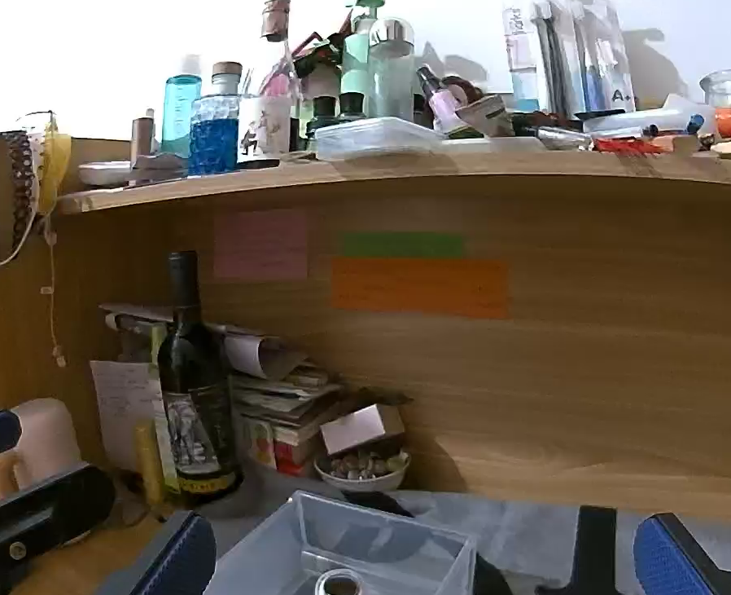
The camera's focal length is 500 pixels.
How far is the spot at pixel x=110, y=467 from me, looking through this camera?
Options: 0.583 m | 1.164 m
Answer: 0.583 m
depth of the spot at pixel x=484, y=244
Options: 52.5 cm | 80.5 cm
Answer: 52.5 cm
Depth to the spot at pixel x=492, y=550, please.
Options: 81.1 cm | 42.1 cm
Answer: 42.1 cm
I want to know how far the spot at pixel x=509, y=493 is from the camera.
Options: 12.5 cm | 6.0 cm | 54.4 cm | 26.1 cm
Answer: 54.4 cm
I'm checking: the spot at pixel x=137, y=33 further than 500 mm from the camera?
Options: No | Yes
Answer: Yes
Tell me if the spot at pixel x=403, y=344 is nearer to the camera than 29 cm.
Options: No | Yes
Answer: No
